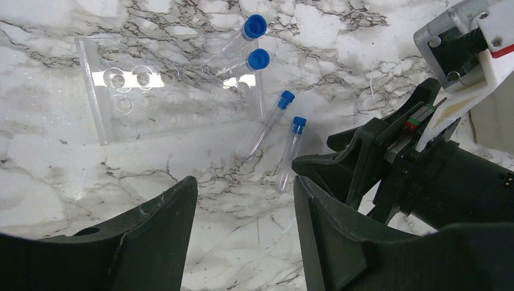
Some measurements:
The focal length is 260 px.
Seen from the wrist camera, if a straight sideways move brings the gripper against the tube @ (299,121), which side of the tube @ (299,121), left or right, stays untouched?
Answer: right
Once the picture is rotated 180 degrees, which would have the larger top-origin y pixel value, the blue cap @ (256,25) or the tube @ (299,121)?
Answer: the blue cap
